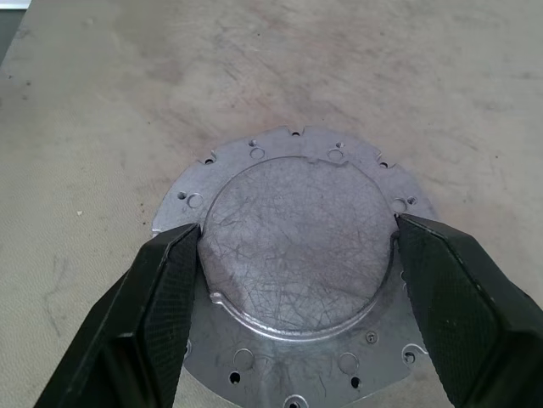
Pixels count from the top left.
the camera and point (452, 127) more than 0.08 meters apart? Yep
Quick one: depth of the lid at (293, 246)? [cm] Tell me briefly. From the lens, the lid at (293, 246) is about 9.8 centimeters away.
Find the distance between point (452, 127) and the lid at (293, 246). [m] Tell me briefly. As the crow flies, point (452, 127) to the lid at (293, 246) is 0.136 meters.
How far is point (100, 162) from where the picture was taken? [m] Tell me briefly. Point (100, 162) lies at roughly 0.167 meters from the camera.
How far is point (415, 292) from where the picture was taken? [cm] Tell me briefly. The z-distance from the camera to point (415, 292) is 8.5 centimeters.
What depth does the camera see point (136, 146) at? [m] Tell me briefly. Relative to the camera, point (136, 146) sits at a depth of 0.173 meters.
